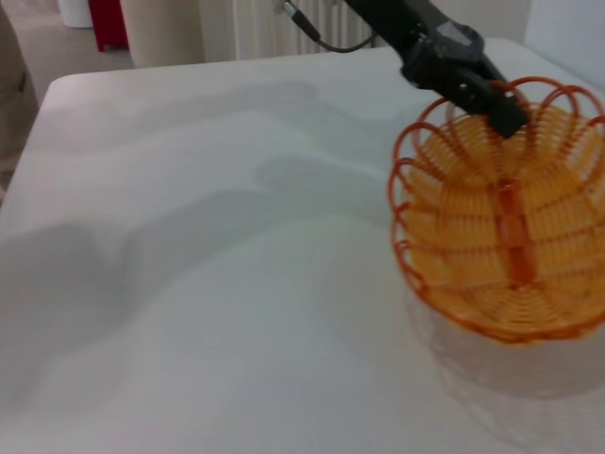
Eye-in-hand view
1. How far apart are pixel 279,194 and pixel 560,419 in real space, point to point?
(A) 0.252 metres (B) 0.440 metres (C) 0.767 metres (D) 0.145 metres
(A) 0.252 metres
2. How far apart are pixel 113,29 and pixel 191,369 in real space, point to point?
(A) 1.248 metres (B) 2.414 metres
(B) 2.414 metres
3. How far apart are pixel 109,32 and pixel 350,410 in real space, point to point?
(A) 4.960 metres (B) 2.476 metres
(B) 2.476 metres
